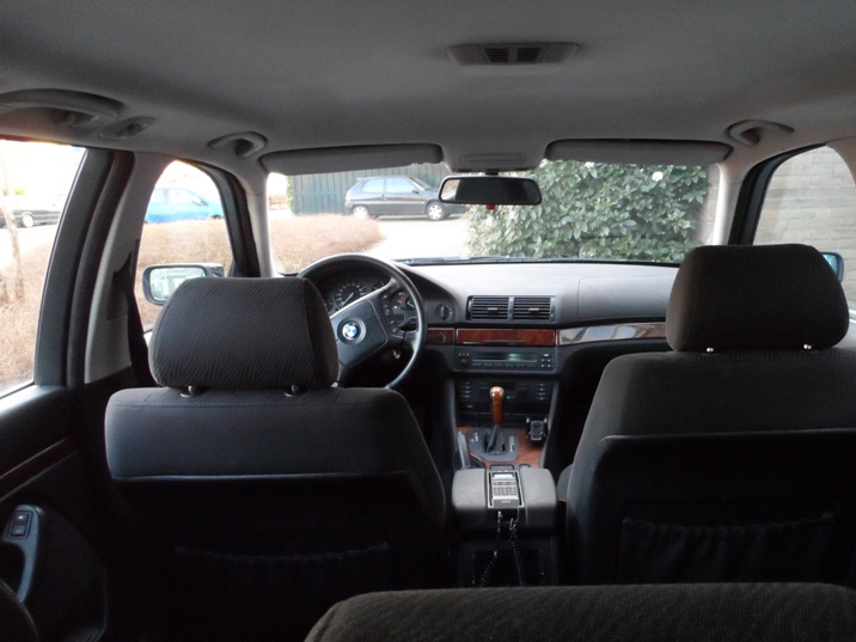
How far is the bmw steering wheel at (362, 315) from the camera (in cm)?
181.0
